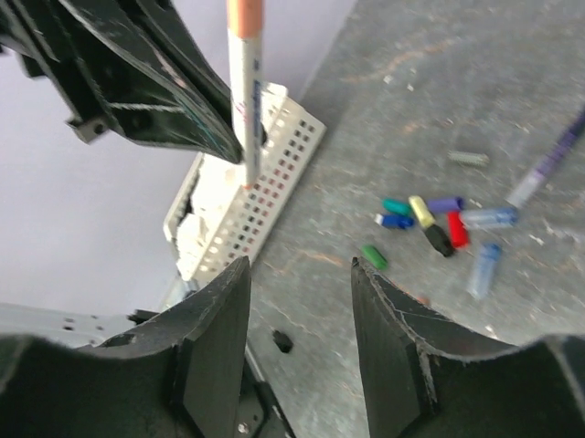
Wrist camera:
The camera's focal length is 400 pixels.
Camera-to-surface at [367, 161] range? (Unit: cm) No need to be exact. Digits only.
46

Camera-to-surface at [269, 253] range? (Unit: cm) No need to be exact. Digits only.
56

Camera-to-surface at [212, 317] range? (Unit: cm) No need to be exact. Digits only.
9

